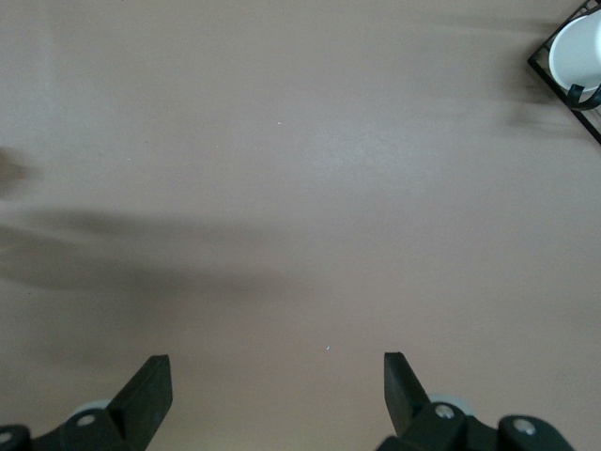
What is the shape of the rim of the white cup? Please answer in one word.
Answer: Round
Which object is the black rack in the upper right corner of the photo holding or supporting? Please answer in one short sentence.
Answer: A white cup with a black handle is on the black rack.
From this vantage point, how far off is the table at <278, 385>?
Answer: 61.7 cm
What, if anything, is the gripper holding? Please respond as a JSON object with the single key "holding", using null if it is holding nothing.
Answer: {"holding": null}
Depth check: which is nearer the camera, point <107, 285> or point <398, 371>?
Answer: point <398, 371>
